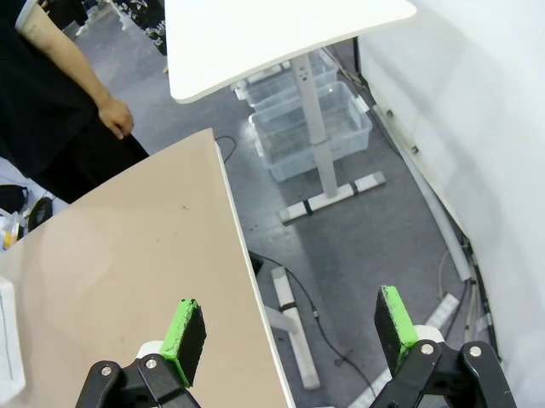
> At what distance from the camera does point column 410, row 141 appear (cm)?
148.4 centimeters
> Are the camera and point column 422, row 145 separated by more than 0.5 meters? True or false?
true
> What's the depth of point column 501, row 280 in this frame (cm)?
93.3 centimeters
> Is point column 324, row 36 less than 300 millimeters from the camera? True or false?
false
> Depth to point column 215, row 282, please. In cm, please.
38.3 centimeters
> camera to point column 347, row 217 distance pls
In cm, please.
142.1 centimeters
